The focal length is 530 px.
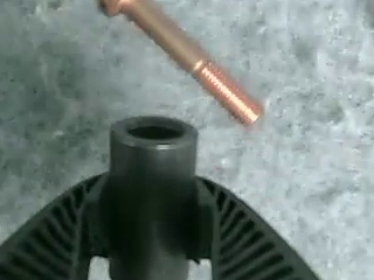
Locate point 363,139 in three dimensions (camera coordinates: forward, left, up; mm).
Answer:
(194, -64, 0)

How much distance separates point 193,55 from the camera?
0.602ft

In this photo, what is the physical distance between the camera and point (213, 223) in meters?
0.112

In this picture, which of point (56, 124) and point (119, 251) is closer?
point (119, 251)

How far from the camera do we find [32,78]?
0.181 metres

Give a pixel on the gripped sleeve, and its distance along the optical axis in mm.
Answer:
(154, 162), 110 mm

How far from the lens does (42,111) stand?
179 mm

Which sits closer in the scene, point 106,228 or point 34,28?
point 106,228

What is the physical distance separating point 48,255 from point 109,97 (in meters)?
0.092

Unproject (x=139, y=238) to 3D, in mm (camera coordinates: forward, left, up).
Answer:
(116, 10, -21)

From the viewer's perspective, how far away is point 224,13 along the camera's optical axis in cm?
19.6

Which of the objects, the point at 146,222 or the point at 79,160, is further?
the point at 79,160

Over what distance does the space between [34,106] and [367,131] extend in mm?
119

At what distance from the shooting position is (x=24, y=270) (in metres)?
0.094

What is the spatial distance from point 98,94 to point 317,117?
0.260 ft

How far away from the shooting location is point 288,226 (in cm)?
18.3

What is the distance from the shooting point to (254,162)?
0.186 m
